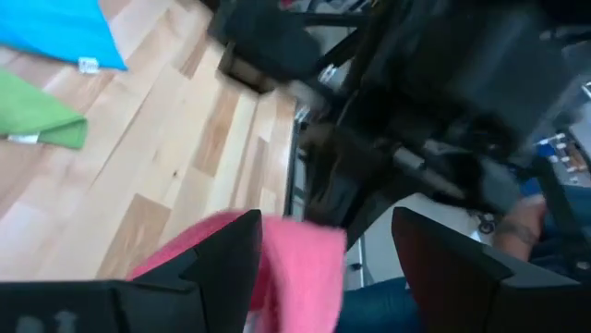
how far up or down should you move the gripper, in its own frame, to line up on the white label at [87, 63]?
Shift 5.4 cm up.

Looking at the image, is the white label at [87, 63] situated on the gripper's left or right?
Pretty sure it's left.

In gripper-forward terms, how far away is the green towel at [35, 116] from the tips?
20.1 cm.

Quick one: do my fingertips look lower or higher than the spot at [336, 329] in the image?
The fingertips are higher in the image.

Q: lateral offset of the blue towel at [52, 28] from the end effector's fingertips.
Should be 30.4 cm to the left.

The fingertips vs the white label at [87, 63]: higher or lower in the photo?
In the photo, the fingertips appear lower than the white label at [87, 63].

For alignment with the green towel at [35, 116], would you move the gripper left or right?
I'd say left.

